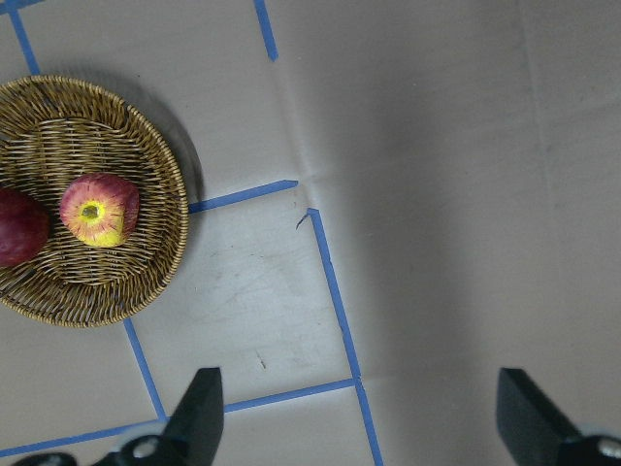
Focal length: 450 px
Input: More than 20 cm between the camera and the spot at [275, 49]?
Output: Yes.
Input: Is the spot at [294, 326] farther from the camera than the spot at [282, 21], or is it the other way around? Answer in a sentence.
Output: That would be the spot at [294, 326].
Input: At what distance from the camera does the spot at [476, 271] appear? Tell me briefly.
Output: 48.6 cm.
Input: Tell me the distance between the spot at [275, 49] and the spot at [215, 200]. Tell me briefly.
Output: About 16.0 cm, straight-line.
Input: What distance separates the spot at [79, 172] from the camera? Tell me briefly.
Output: 46.1 cm from the camera.
Input: Distance of the spot at [79, 172] relative to the spot at [476, 271]? Answer in a sentence.
Output: I get 42.7 cm.
Input: How far is the spot at [215, 200] from me, looking through this camera? Answer in a sentence.
Output: Its depth is about 47.2 cm.
Input: need distance the spot at [282, 21] to the spot at [294, 326]
Tell me briefly.
Output: Approximately 31.4 cm.
